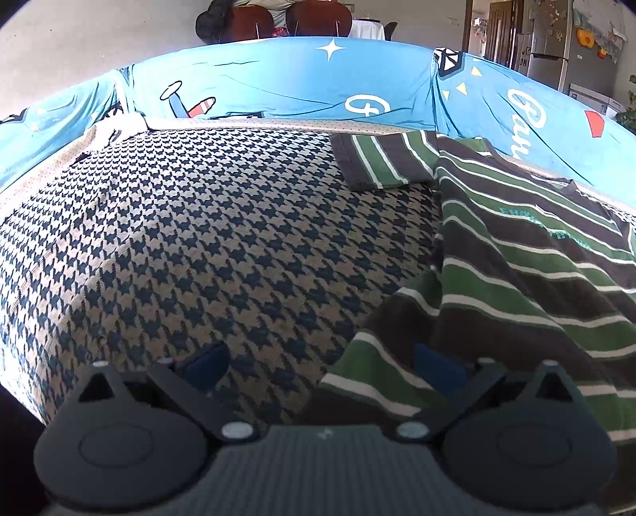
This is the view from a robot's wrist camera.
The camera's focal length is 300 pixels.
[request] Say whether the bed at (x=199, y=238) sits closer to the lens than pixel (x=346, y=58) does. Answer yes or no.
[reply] yes
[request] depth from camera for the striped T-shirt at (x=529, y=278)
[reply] 21.7 cm
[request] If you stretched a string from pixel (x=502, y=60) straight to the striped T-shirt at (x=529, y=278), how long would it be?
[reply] 477.1 cm
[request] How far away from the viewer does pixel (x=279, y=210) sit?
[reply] 28.6 cm
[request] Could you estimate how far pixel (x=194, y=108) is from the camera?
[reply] 51.2 cm
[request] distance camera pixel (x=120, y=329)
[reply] 17.1 cm
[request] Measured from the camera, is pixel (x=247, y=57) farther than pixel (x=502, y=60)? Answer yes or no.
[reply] no
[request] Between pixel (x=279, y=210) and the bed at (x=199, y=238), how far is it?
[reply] 8.3 cm
